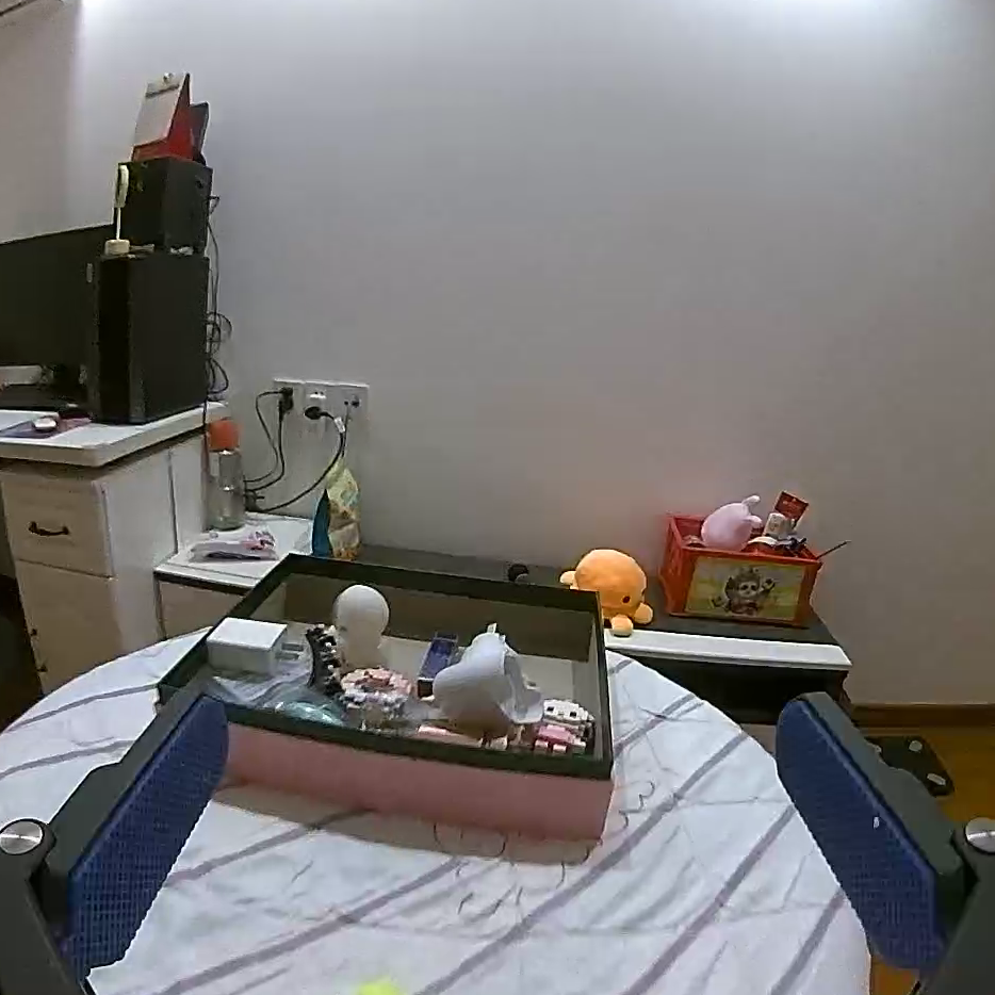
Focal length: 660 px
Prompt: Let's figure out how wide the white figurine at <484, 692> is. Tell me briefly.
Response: Around 5.5 centimeters, I'd say.

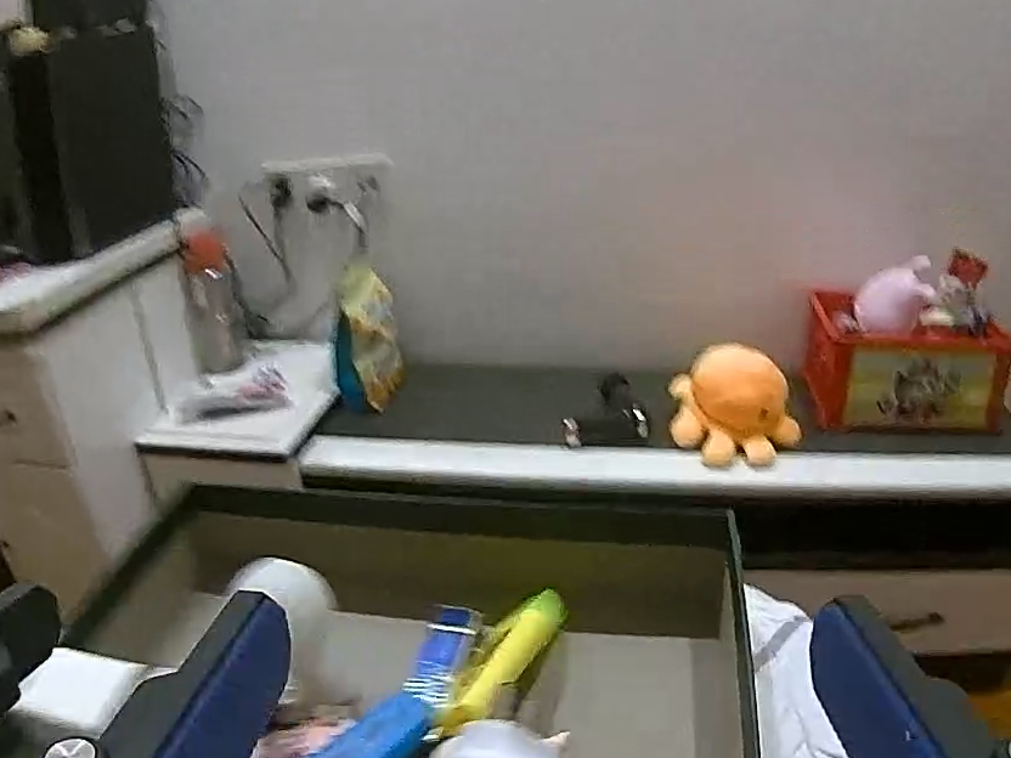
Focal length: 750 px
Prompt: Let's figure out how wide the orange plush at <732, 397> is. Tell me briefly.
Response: Around 15.4 centimeters, I'd say.

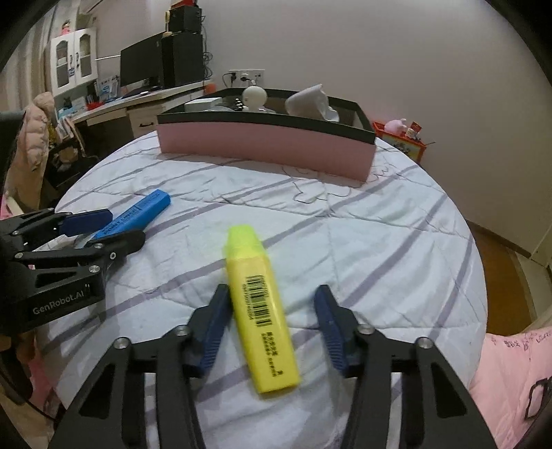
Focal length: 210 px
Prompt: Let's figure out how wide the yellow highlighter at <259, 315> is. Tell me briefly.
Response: Around 2.4 centimeters, I'd say.

